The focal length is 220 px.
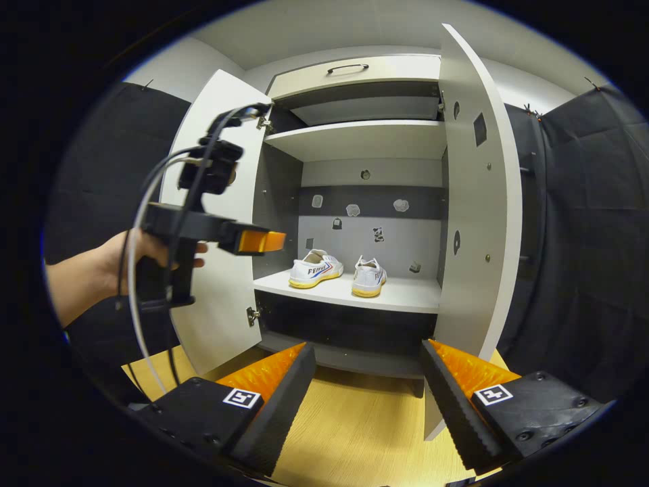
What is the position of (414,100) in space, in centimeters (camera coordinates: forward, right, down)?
(47.6, 24.1, -50.0)

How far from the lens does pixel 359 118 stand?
2.167ft

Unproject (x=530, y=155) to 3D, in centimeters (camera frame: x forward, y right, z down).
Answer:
(58.8, 94.9, -50.9)

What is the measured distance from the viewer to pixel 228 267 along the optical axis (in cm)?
47.0

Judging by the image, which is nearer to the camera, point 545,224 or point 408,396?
point 408,396

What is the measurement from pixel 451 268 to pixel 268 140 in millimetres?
586

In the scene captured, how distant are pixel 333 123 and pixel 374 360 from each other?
2.943 ft

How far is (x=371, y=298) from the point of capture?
1.444 feet

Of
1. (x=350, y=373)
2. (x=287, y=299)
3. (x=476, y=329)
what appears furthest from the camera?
(x=287, y=299)

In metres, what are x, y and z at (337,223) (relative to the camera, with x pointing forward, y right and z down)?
(0.746, 0.042, -0.078)

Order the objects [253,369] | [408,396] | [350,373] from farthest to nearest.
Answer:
1. [350,373]
2. [408,396]
3. [253,369]

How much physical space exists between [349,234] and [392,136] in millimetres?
388

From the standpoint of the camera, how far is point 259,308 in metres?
0.575

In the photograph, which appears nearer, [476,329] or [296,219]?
[476,329]

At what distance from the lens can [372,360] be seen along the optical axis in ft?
1.484

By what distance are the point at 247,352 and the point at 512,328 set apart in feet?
3.784

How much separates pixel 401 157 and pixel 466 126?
1.510 feet

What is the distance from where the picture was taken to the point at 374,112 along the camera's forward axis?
0.600 meters

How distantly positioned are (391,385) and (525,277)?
0.785 metres

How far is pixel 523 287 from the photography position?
2.082 feet

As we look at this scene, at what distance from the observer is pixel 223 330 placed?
0.438 metres

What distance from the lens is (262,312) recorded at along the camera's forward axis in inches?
23.08
